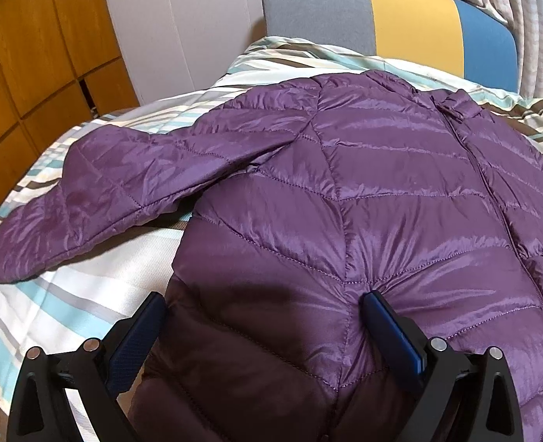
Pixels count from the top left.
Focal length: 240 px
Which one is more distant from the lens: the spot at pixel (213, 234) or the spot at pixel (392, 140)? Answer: The spot at pixel (392, 140)
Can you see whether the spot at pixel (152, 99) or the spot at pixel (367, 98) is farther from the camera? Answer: The spot at pixel (152, 99)
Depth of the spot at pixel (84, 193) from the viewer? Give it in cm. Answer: 14.8 cm
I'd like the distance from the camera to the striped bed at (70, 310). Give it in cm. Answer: 11.9 cm
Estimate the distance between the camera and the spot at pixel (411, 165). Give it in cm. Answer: 15.8 cm
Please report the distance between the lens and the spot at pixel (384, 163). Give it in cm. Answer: 15.9 cm
